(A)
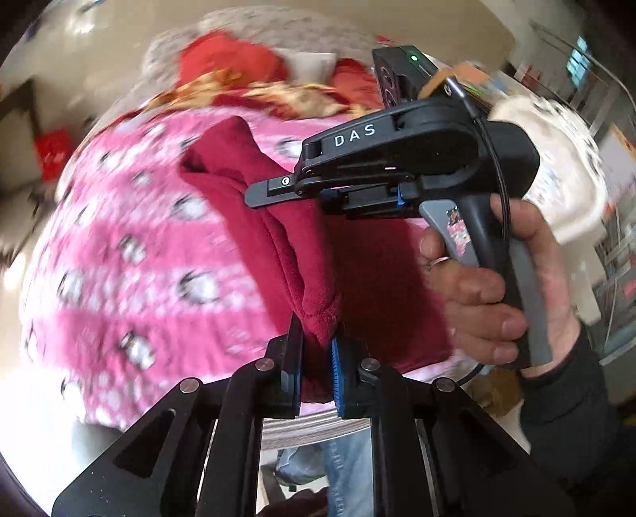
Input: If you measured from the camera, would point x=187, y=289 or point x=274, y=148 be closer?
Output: Point x=187, y=289
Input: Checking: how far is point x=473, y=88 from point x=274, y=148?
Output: About 129.7 cm
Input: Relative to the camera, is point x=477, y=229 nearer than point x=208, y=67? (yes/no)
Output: Yes
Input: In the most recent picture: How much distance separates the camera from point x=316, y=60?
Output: About 75.5 cm
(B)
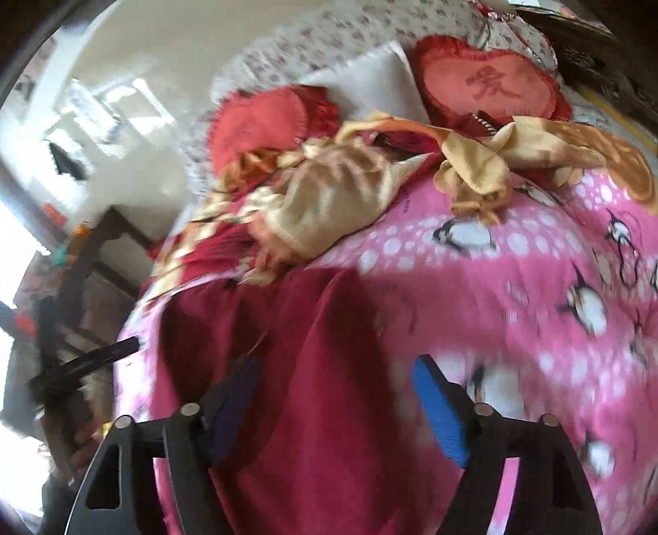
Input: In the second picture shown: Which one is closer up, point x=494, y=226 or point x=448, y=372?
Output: Point x=448, y=372
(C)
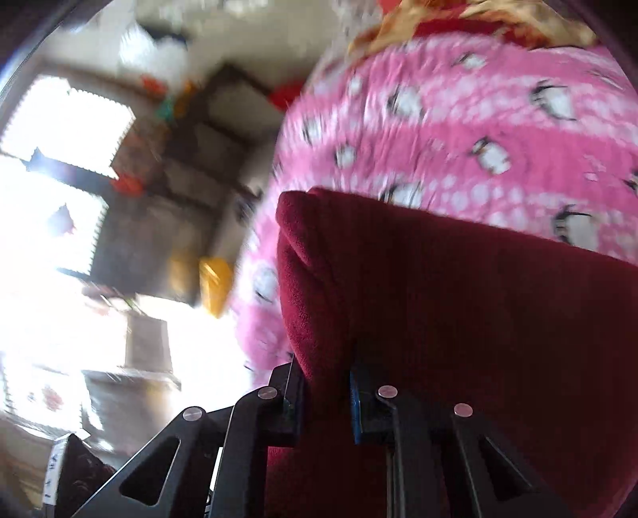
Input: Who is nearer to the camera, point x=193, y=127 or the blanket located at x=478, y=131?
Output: The blanket located at x=478, y=131
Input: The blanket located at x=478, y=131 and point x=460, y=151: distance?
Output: About 3.4 cm
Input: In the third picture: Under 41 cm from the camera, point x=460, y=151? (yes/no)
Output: Yes
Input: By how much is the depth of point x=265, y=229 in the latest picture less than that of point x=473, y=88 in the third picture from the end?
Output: 49.1 cm
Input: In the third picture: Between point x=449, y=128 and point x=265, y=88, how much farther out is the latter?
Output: About 108.8 cm
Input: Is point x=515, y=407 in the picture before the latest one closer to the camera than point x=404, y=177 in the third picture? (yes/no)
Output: Yes
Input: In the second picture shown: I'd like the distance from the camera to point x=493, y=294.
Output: About 15.3 cm
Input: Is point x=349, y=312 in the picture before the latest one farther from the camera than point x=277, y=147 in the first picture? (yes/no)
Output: No
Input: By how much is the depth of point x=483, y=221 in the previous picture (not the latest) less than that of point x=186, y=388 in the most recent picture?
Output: 174.0 cm
